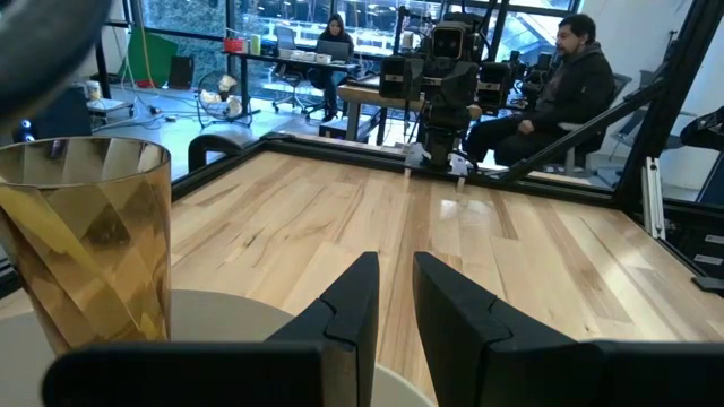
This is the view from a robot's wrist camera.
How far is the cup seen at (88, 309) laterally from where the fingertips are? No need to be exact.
The left/right displacement of the cup seen at (88, 309) relative to the tool tip is 16cm left.
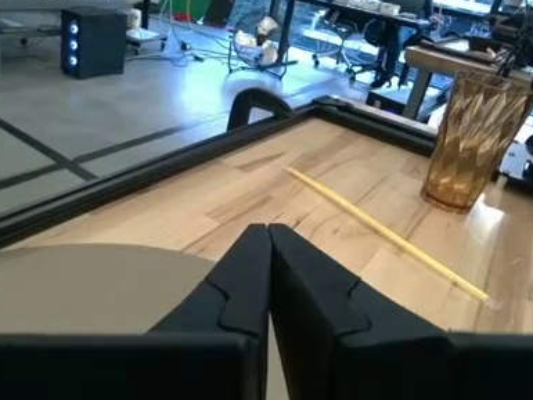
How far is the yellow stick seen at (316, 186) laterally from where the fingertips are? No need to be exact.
The left/right displacement of the yellow stick seen at (316, 186) relative to the tool tip is 9cm right.
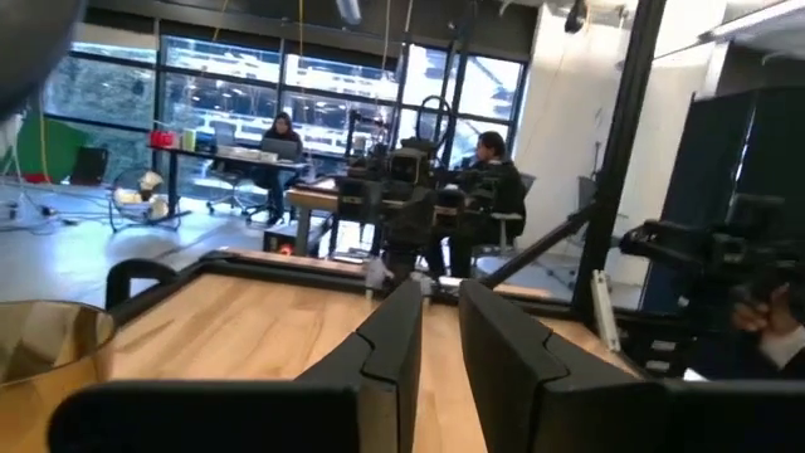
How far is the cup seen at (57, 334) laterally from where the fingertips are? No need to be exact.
The left/right displacement of the cup seen at (57, 334) relative to the tool tip is 20cm left.
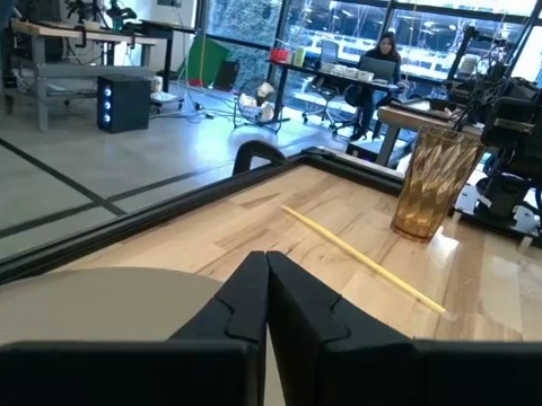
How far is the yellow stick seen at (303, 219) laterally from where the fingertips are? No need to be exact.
The left/right displacement of the yellow stick seen at (303, 219) relative to the tool tip is 9cm right.
